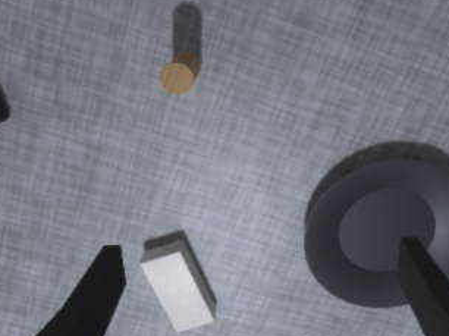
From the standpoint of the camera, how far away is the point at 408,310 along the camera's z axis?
0.489 meters

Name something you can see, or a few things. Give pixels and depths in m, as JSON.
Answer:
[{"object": "plate", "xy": [376, 223], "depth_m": 0.430}, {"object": "box", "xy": [178, 285], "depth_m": 0.462}, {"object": "cylinder", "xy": [181, 72], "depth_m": 0.319}]

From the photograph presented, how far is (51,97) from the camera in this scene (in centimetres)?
39.3

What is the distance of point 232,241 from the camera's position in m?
0.457

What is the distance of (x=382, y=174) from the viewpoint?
39.1cm

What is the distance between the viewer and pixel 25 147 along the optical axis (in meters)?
0.420

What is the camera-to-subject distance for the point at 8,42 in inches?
14.58

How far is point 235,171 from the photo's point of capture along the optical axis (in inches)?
16.37

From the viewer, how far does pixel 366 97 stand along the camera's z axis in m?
0.368
